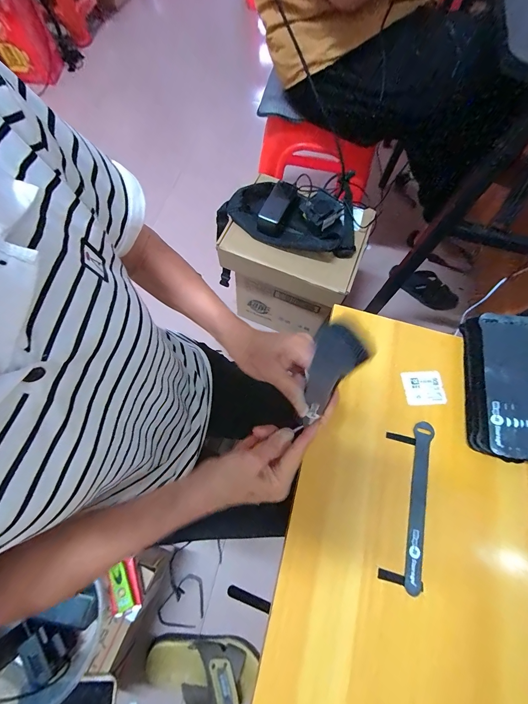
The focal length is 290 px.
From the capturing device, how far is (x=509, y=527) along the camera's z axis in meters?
0.394

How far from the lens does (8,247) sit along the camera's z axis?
0.500ft

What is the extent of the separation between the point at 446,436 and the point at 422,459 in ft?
0.167

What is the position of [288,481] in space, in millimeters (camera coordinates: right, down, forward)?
(24, 126, 288)

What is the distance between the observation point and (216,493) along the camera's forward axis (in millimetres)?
276

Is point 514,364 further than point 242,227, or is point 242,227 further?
point 242,227

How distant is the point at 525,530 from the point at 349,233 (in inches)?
24.34

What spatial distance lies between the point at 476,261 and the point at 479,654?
1.087 metres

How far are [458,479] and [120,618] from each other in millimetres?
658

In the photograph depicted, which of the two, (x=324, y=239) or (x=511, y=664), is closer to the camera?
(x=511, y=664)

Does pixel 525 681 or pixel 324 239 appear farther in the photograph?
pixel 324 239

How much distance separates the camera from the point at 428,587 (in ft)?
1.170

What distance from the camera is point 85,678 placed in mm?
534

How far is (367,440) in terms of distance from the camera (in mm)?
408

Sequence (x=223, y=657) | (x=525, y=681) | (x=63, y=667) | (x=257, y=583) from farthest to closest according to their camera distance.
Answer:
(x=257, y=583) → (x=223, y=657) → (x=63, y=667) → (x=525, y=681)

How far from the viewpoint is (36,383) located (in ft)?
0.609

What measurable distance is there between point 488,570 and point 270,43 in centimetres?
99.7

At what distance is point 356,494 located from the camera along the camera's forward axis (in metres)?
0.385

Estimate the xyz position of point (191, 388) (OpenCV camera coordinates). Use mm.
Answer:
(-100, 50, 408)

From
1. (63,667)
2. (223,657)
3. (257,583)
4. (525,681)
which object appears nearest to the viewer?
(525,681)

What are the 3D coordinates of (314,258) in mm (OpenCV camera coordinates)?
(120, -224, 686)

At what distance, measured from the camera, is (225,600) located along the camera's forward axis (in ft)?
2.410

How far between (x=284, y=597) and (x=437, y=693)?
7.48 inches
